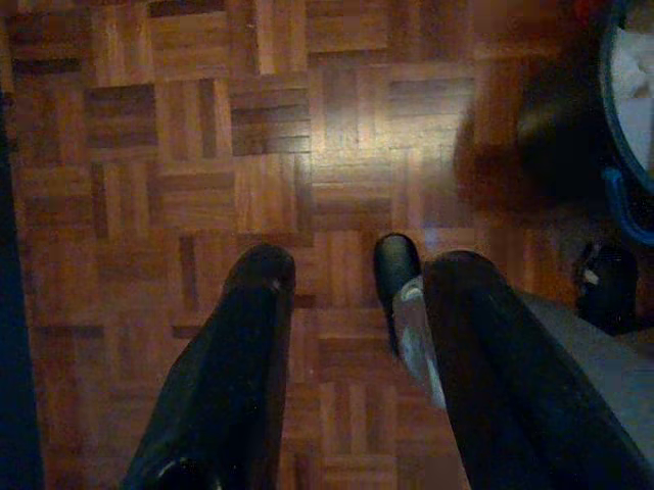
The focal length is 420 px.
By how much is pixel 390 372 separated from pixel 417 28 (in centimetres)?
53.6

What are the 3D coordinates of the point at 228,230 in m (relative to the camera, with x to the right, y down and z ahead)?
(-0.167, -0.020, 0.675)

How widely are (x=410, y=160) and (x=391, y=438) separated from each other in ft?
1.50

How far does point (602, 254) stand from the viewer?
0.61 metres

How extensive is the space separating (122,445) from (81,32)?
0.71m

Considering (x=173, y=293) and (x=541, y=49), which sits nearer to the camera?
(x=541, y=49)

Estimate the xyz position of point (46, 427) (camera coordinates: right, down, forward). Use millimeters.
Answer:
(-516, 336, 743)

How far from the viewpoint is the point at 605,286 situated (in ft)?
1.96

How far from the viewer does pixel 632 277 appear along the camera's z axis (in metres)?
0.60

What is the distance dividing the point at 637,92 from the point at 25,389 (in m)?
1.01

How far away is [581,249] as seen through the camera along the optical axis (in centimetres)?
62.8

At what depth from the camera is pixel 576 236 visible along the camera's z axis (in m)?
0.63

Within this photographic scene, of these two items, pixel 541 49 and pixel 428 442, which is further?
pixel 428 442

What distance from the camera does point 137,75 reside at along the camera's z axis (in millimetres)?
661

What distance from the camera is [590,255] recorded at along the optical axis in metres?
0.62

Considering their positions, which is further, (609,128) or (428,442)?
(428,442)

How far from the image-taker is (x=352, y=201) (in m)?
0.65
